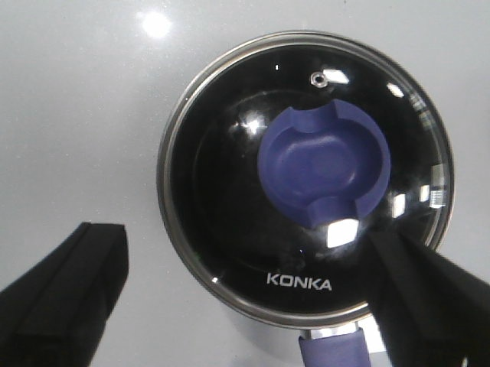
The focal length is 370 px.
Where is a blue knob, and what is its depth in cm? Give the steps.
Position in the image: (325, 164)
Edge pixels: (258, 174), (389, 152)
Apparent size = √((389 - 258)² + (174 - 152)²) = 133 px
Actual size ≈ 6.0 cm
Distance from the camera = focal length × actual size / apparent size = 370 × 6.0 / 133 = 16.7 cm
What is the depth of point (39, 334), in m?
0.066
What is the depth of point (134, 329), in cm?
29.4
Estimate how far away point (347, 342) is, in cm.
21.7
